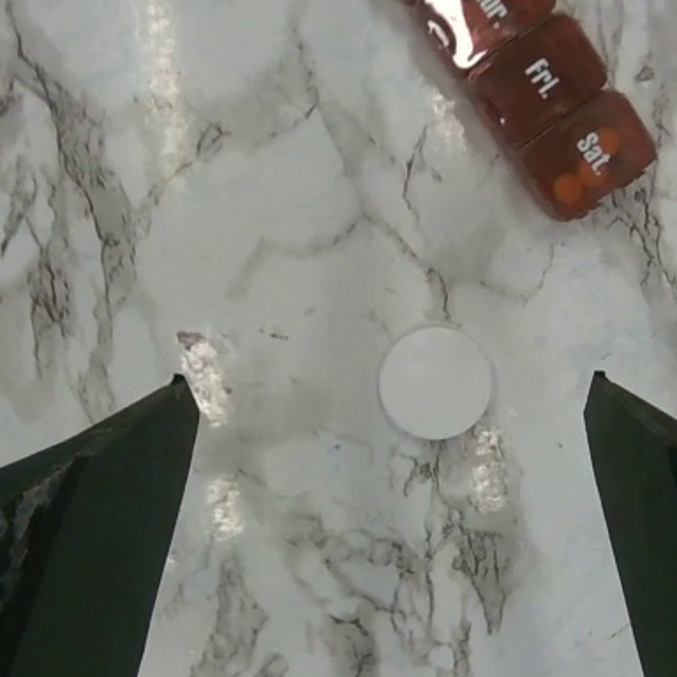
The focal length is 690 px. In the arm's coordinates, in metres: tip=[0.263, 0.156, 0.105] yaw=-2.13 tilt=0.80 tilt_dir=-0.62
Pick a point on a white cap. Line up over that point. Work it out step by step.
White cap: at (436, 374)
Going straight down, the gripper lands at: (382, 351)
Gap right in the picture ≈ 0.018 m
Gap up in the picture ≈ -0.008 m
Picture right, in the arm's axes = (cos(yaw), sin(yaw)) = (cos(-2.13), sin(-2.13)) = (-0.531, -0.848)
Picture up, in the arm's axes = (-sin(yaw), cos(yaw)) = (0.848, -0.531)
Move = gap right · picture right + gap up · picture up = 0.018 · (-0.531, -0.848) + (-0.008) · (0.848, -0.531) = (-0.016, -0.011) m
Target = tip + move = (0.263, 0.156) + (-0.016, -0.011) = (0.247, 0.145) m
Length of the move = √((-0.016)² + (-0.011)²) = 0.019 m
Already lined up (within 0.02 m)? 0.019 < 0.02, so yes
